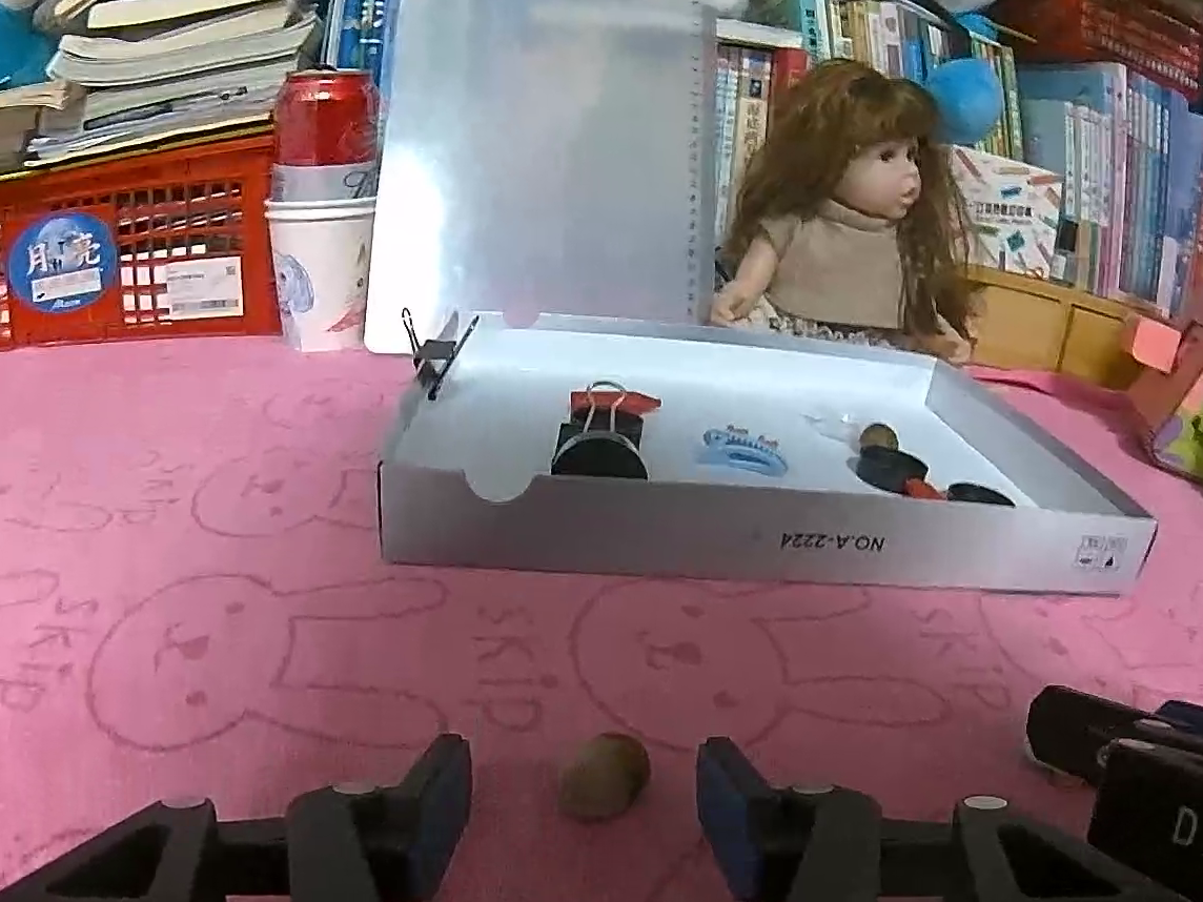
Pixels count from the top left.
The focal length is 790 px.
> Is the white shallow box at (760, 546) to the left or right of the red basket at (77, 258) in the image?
right
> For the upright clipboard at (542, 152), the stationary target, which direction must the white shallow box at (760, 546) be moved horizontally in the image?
left
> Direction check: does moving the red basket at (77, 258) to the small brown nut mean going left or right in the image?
right
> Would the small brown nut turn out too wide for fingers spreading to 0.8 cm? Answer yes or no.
yes
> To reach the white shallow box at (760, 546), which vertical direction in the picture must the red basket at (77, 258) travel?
down
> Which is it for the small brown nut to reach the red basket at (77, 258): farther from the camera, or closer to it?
farther
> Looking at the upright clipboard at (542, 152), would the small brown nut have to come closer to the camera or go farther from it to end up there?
farther
